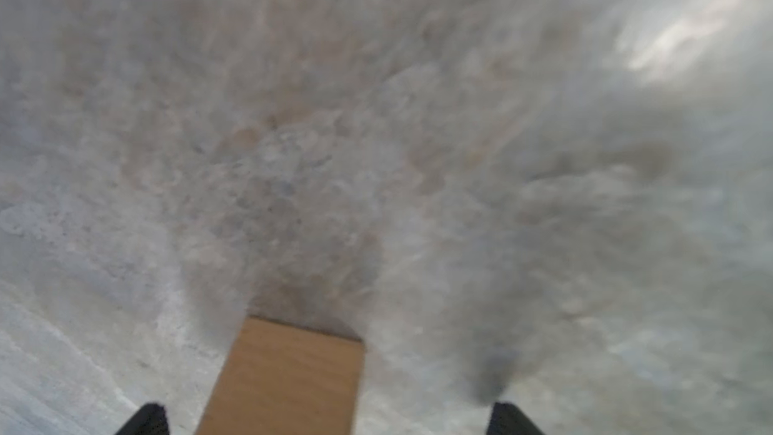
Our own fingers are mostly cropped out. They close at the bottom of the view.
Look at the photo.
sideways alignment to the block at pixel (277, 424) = 1.2 centimetres left
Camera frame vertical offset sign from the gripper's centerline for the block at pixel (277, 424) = up
